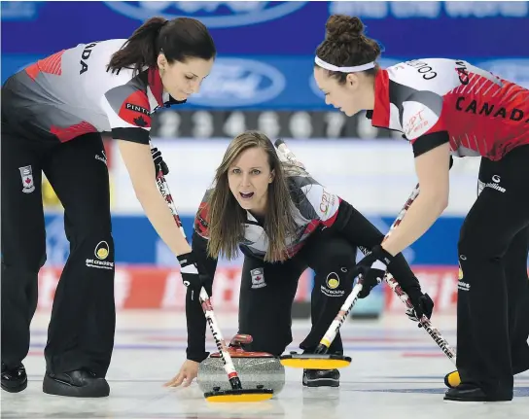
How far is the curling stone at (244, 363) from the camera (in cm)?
802.3
